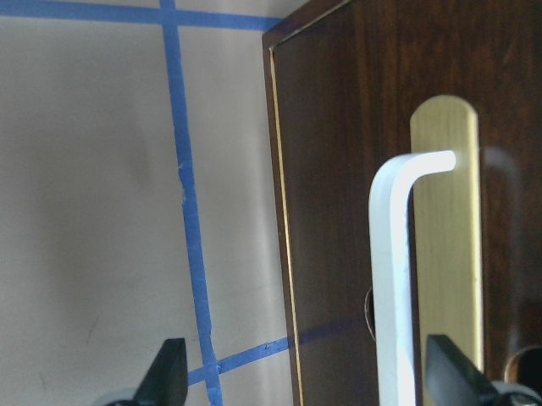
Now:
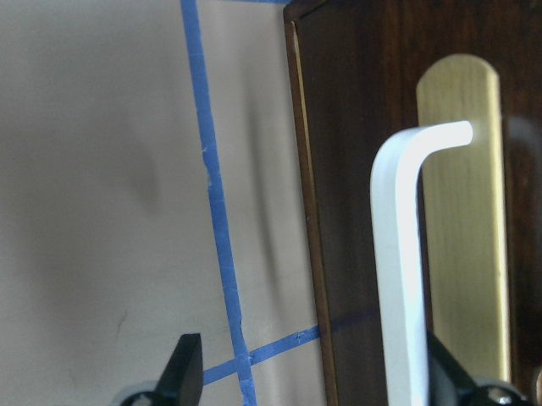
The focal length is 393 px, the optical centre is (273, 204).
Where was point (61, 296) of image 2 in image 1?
[35, 302]
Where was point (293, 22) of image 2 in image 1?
[270, 49]
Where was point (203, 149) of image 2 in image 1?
[179, 165]
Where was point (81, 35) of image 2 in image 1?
[65, 56]
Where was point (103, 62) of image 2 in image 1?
[85, 81]
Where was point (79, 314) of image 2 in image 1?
[51, 319]
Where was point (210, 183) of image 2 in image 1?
[185, 198]
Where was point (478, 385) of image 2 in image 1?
on the gripper
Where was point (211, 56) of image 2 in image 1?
[190, 78]
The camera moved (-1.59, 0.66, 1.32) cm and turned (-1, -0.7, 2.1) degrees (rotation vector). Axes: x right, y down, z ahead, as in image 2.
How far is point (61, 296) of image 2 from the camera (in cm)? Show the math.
In image 1: (35, 302)
Lens distortion: small
Without the rotation = (35, 302) rotated by (1, 0.7, -2.1) degrees = (46, 303)
Parallax in x = 46 - 61 = -15 px
Pixels from centre = 46 - 273 = -227 px
Depth = (focal length * move right - pixels from centre * move ahead) / parallax = (393 * (-1.59) - (-227) * 1.32) / (-15) = (-624.87 - (-299.64)) / (-15) = -325.23 / (-15) = 21.7 cm
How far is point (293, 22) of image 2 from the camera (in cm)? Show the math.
In image 1: (270, 49)
Lens distortion: small
Without the rotation = (270, 49) rotated by (1, 0.7, -2.1) degrees = (269, 41)
Parallax in x = 269 - 293 = -24 px
Pixels from centre = 269 - 273 = -4 px
Depth = (focal length * move right - pixels from centre * move ahead) / parallax = (393 * (-1.59) - (-4) * 1.32) / (-24) = (-624.87 - (-5.28)) / (-24) = -619.59 / (-24) = 25.8 cm
